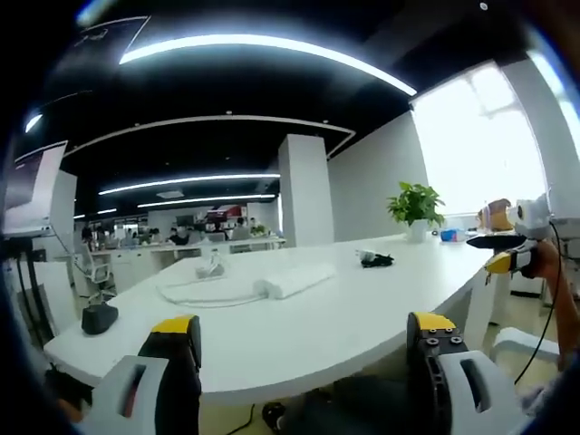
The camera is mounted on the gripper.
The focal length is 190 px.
Tell me the distance from the viewpoint to the spot at [212, 280].
Answer:
Approximately 1.6 feet
Can you tell how far the spot at [188, 172] is from the camera?
Answer:
Approximately 13.6 feet
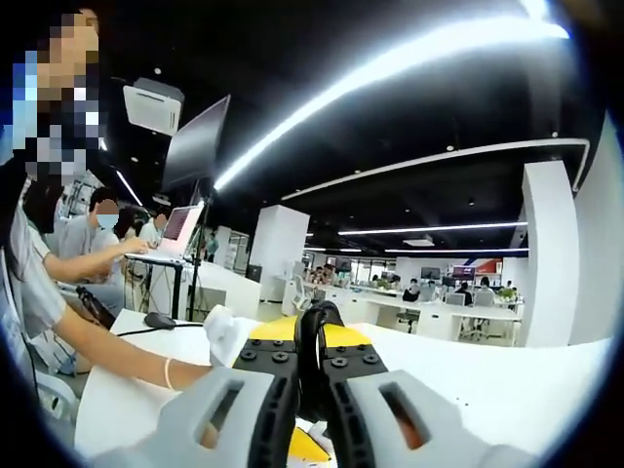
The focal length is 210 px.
Tell me the distance from the viewpoint to the spot at [299, 58].
Answer:
Approximately 5.0 feet
Can you tell how far the spot at [195, 96] is from the camera?
Answer:
Approximately 6.8 feet
